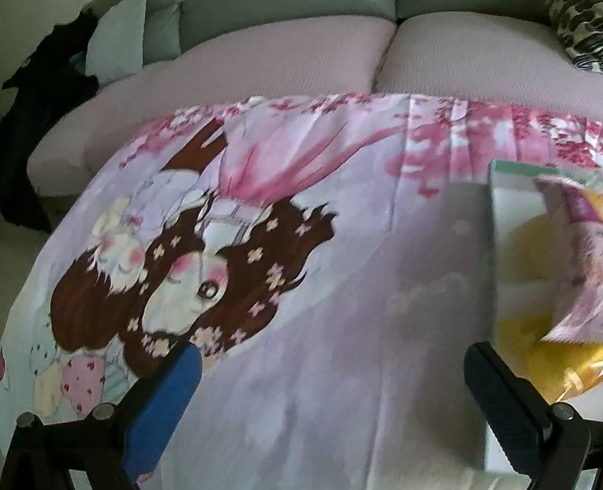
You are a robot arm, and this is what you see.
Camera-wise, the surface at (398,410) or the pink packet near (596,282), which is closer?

the pink packet near (596,282)

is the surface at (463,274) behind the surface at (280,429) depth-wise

yes

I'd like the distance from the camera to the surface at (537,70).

13.2 inches

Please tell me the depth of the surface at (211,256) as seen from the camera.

10.6 inches

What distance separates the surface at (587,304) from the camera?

3.8 inches

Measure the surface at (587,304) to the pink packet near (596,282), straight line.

0.5 inches

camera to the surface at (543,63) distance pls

13.5 inches

